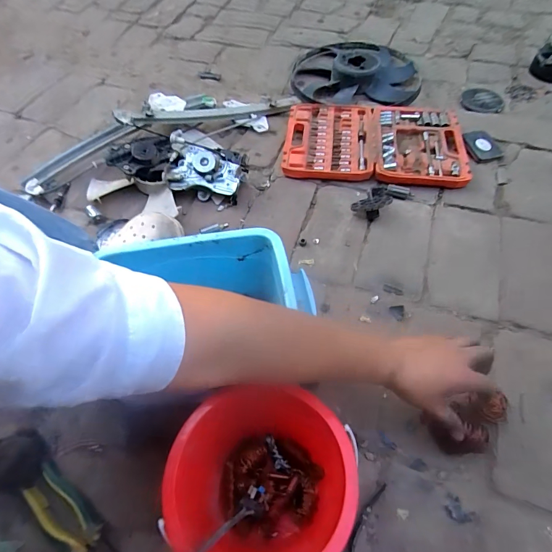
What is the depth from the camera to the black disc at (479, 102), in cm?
91.6
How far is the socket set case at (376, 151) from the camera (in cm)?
81.2
